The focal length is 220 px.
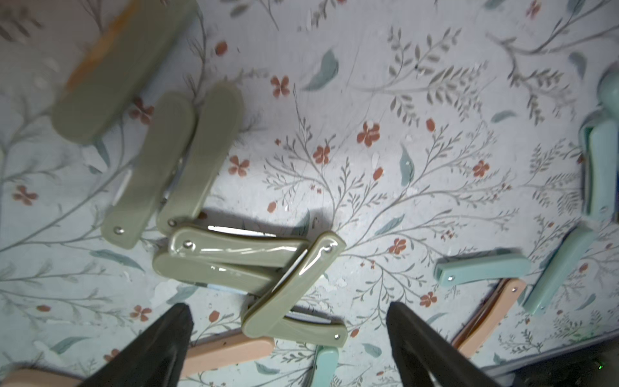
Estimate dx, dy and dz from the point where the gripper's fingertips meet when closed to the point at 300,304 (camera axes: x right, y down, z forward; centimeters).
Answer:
(0.5, 4.0, 9.0)

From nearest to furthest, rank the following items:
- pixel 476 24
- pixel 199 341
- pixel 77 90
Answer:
pixel 77 90
pixel 476 24
pixel 199 341

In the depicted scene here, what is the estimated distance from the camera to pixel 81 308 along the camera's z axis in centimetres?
15.8

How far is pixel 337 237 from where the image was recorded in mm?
161

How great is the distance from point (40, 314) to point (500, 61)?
0.364 metres

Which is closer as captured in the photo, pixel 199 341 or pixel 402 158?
pixel 402 158

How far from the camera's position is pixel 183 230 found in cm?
13.8

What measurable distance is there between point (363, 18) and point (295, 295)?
0.182 metres

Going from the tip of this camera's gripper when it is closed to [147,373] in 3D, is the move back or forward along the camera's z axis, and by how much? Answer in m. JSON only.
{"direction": "back", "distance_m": 0.028}

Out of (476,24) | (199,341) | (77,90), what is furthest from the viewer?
(199,341)

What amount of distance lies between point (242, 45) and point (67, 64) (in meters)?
0.093

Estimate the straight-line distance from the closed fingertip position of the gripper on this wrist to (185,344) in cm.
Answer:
4.6

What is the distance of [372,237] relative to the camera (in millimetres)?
176

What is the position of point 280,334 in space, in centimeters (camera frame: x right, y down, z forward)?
(-1.3, 11.4, 18.7)

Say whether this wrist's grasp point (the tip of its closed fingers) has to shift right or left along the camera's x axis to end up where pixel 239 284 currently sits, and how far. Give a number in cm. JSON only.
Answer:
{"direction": "left", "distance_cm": 4.2}

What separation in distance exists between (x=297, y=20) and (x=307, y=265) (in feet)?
0.489

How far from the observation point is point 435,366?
0.066m

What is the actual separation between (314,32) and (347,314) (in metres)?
0.207

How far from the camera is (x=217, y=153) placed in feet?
0.427

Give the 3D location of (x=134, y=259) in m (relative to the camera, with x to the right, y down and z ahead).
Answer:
(-0.112, 0.045, 0.153)

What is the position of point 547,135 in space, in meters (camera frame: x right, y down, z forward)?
(0.198, -0.041, 0.169)

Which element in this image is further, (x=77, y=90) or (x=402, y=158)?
(x=402, y=158)

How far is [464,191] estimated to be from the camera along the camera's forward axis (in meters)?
0.175

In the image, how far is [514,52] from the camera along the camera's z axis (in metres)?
0.146

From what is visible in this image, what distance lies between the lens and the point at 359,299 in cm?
19.3

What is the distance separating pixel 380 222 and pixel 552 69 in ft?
0.511

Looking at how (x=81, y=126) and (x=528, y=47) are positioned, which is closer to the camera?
(x=81, y=126)
